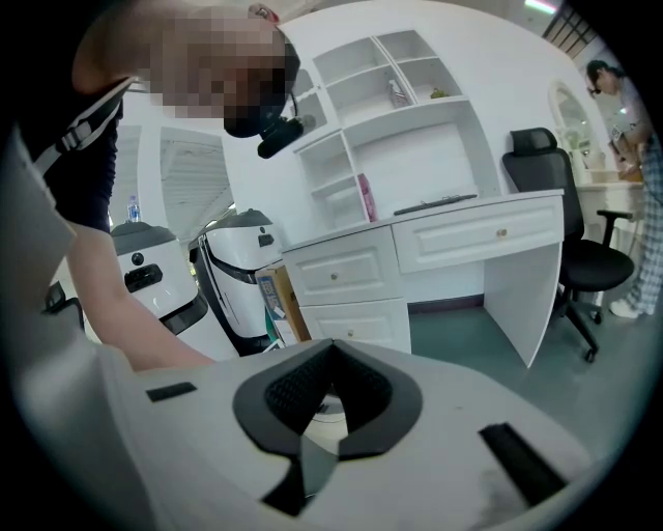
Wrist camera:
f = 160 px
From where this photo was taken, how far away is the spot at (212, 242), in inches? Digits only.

36.0

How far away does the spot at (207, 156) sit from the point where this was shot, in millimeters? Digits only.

1981

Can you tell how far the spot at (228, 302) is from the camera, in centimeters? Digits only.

96.6

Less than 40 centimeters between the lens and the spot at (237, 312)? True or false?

False.

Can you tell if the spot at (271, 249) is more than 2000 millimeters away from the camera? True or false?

False.

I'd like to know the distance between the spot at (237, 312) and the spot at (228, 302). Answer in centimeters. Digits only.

10.0

